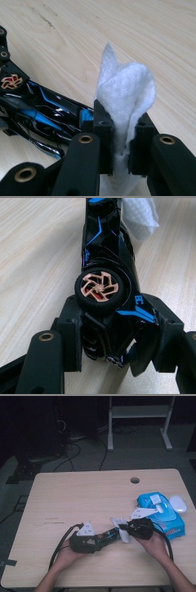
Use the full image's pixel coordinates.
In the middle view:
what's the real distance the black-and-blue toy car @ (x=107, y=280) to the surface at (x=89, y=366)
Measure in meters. Approximately 0.072 meters.
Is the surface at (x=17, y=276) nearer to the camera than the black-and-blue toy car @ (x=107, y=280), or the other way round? The black-and-blue toy car @ (x=107, y=280) is closest.
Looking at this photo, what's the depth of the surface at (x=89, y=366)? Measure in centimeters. Close to 12.2 centimeters.
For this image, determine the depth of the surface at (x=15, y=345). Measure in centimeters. I'd estimate 12.7 centimeters.
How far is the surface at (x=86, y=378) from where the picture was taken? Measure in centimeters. About 11.8 centimeters from the camera.
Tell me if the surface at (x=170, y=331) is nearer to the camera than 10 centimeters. Yes
